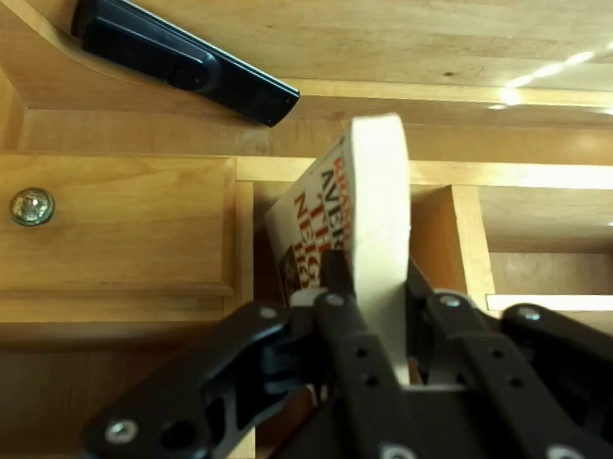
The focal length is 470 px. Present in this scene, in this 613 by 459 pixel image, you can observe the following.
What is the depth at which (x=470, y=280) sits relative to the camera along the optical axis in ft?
0.95

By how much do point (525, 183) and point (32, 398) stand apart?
0.40m

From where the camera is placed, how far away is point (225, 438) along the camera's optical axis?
9.9 centimetres

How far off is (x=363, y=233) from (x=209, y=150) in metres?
0.34

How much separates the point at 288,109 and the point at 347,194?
0.991ft

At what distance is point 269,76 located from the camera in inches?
16.26

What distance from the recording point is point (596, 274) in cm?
46.6

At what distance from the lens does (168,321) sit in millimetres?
254

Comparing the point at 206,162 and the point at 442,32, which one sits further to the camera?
the point at 442,32

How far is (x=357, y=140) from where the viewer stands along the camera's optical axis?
0.15 m

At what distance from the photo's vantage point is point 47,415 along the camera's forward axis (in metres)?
0.35

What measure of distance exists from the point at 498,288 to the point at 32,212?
1.274 ft

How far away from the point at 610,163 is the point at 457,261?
0.33 metres

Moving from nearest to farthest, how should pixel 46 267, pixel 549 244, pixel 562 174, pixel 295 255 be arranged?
1. pixel 295 255
2. pixel 46 267
3. pixel 562 174
4. pixel 549 244

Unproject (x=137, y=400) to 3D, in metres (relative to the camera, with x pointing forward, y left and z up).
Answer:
(0.087, 0.032, -0.032)

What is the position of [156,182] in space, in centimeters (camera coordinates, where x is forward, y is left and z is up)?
(26.2, 8.6, 2.7)

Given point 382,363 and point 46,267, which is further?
point 46,267

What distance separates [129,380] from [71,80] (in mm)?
266

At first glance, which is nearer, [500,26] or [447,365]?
[447,365]

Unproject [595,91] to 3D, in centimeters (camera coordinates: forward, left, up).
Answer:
(49.5, -29.2, 14.0)

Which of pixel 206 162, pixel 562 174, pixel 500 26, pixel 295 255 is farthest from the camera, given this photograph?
pixel 500 26

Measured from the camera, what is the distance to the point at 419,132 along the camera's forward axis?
1.627 ft

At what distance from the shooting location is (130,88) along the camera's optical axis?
42.1 cm
